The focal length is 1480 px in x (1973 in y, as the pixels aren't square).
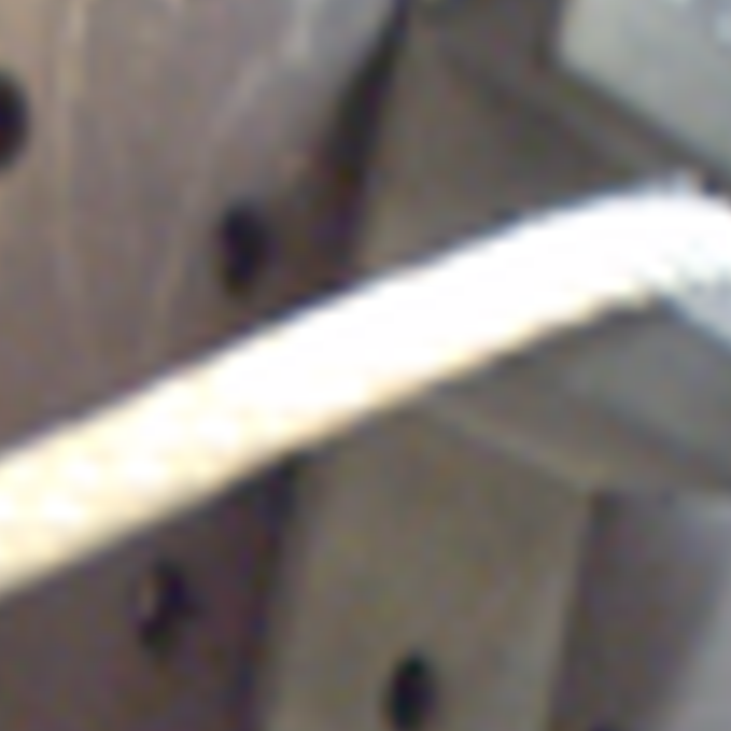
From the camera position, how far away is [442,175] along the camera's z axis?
0.435ft

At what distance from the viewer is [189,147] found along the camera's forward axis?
12.5cm

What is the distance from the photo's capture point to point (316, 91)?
13.1 centimetres

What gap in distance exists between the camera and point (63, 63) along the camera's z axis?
0.120m

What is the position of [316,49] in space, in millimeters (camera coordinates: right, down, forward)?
(-5, -21, 131)

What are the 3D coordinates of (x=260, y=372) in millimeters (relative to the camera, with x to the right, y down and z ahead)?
(-7, 0, 98)

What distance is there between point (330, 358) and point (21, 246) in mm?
33

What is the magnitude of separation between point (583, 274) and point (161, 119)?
38 mm

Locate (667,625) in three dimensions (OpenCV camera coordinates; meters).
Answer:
(0.031, 0.020, 0.150)

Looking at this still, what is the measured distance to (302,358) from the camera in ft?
0.324

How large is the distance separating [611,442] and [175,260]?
0.038 metres

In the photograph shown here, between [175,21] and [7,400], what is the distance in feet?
0.092

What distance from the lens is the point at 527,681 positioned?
0.137 metres

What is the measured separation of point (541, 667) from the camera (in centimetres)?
13.8

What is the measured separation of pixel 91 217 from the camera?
12.1cm

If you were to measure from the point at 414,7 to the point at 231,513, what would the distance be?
0.038m

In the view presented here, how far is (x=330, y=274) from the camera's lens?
13.2 cm
